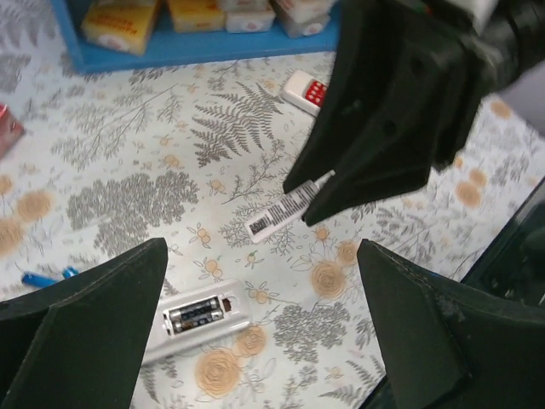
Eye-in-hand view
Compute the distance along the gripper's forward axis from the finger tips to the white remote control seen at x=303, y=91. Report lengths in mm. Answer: 328
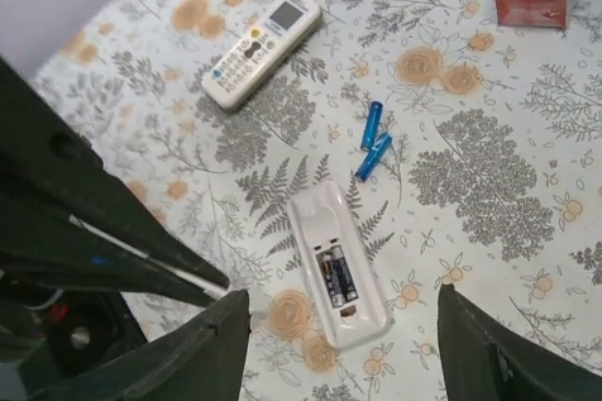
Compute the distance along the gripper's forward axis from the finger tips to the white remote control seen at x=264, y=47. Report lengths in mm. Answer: 351
